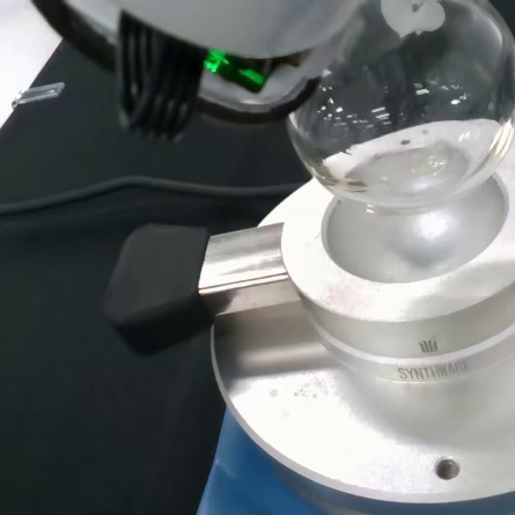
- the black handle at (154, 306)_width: 2.9 centimetres
